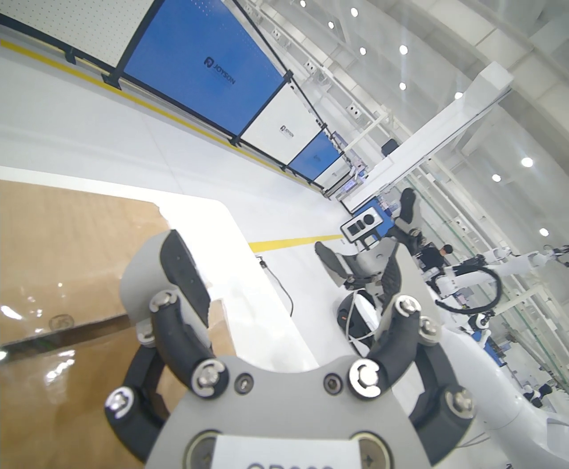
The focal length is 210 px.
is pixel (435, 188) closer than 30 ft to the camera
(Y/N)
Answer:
Y
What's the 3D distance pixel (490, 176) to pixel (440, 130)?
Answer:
roughly 6.6 ft
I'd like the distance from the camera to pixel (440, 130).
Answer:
That's 13.8 ft.
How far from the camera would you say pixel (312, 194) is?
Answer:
About 15.3 ft.
